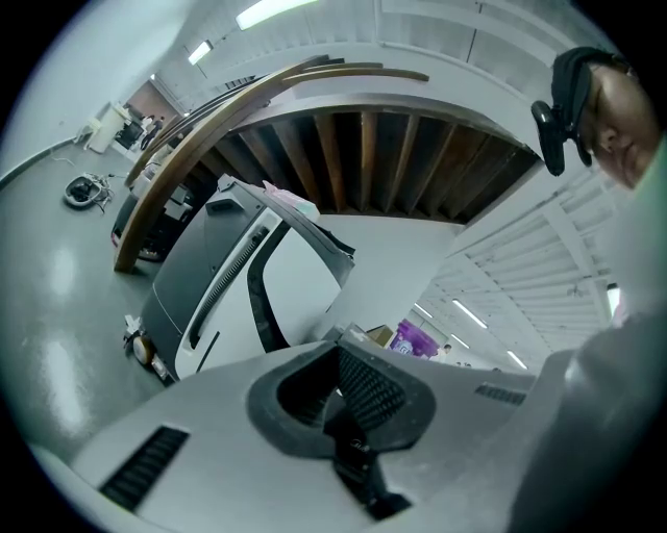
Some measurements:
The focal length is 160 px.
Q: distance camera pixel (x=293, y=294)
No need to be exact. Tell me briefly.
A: The distance between the lens and pixel (x=293, y=294) is 49 cm.
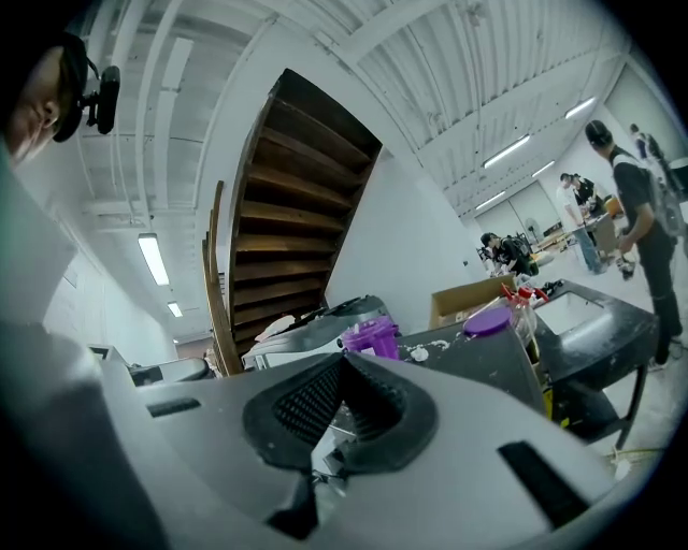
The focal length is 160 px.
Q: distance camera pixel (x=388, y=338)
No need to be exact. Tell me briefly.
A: The distance between the lens and pixel (x=388, y=338) is 44 cm.
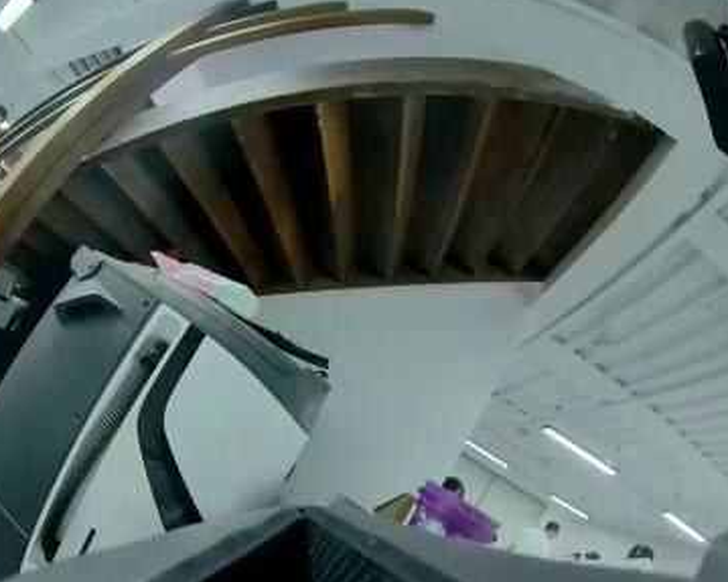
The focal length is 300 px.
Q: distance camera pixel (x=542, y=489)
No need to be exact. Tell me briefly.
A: The distance between the lens and pixel (x=542, y=489) is 481 cm.
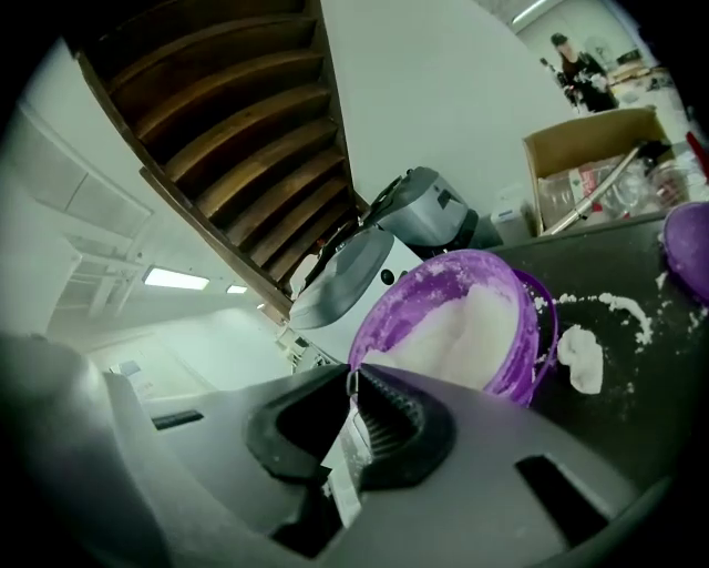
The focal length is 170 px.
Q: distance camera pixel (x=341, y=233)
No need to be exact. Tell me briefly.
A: The distance between the lens and pixel (x=341, y=233) is 56 cm.
